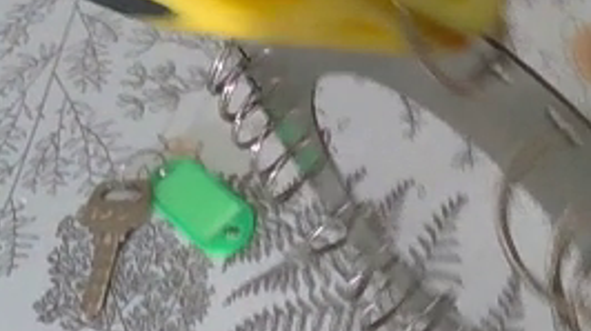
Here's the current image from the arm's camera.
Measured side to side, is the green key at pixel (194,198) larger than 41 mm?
nope

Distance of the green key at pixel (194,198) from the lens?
About 0.31 m from the camera.

